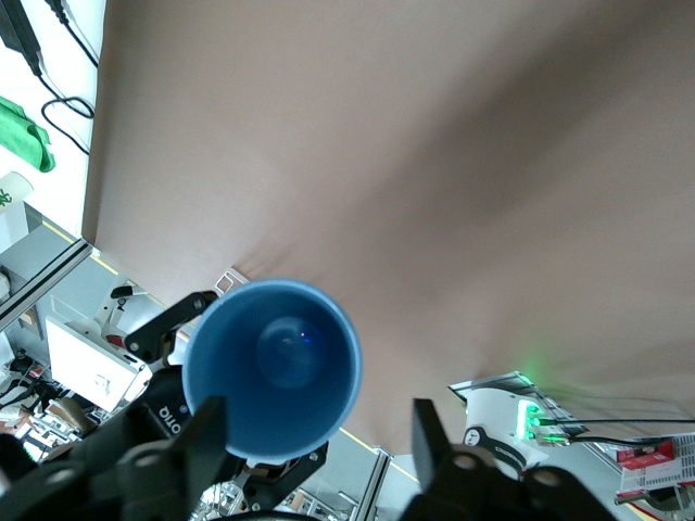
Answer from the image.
gripper tip distance to the light-blue cup (inches) = 3
